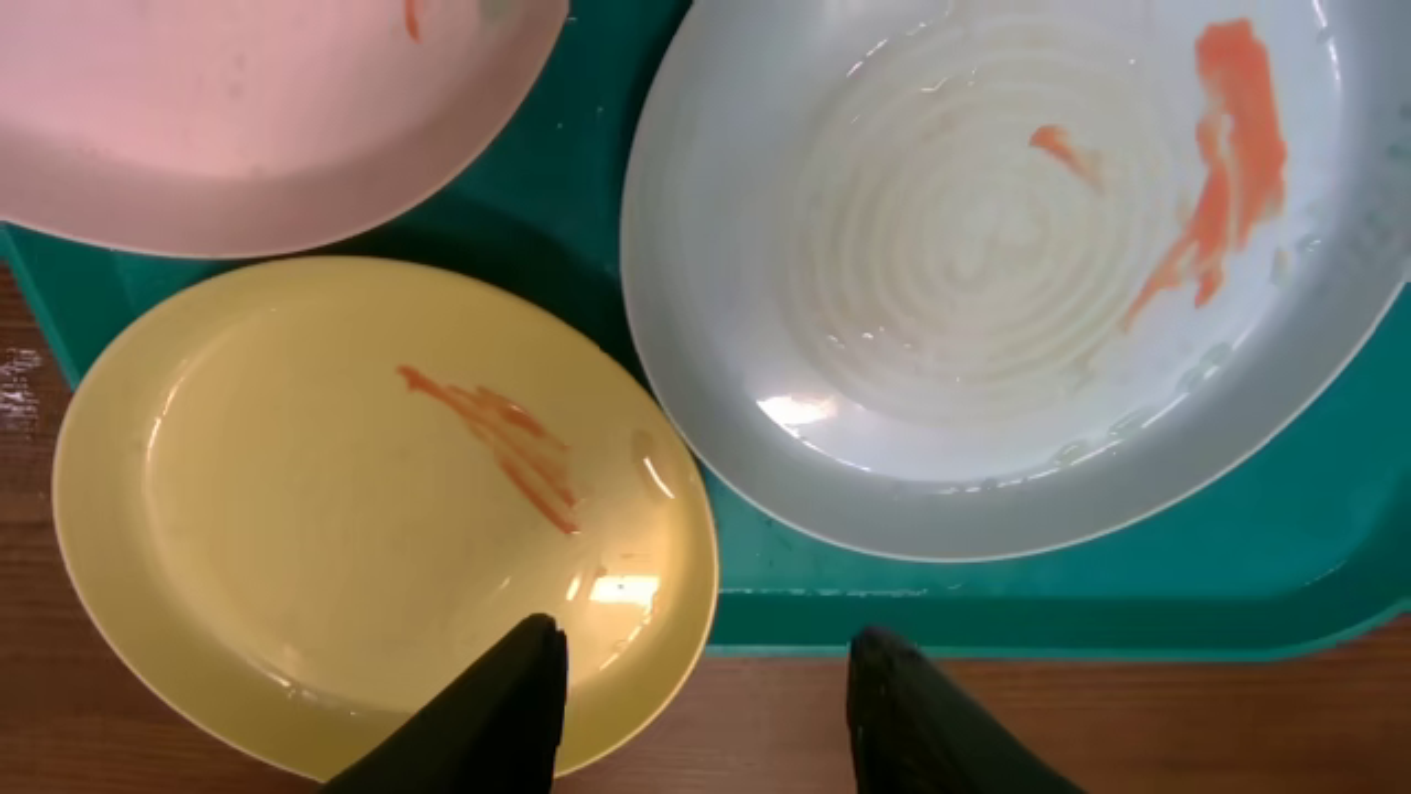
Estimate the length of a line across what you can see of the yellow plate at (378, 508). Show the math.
True size ~ 18.3 cm
Opposite edges: (54, 519), (713, 519)
Apparent size = 713 - 54 = 659 px
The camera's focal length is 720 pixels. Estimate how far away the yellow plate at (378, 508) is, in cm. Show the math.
Distance = focal length * true size / apparent size = 720 * 18.3 / 659 = 20.0 cm
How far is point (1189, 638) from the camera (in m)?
0.247
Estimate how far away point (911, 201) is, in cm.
17.8
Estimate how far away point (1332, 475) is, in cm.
22.4
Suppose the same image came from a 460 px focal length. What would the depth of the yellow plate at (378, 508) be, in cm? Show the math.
Distance = focal length * true size / apparent size = 460 * 18.3 / 659 = 12.8 cm
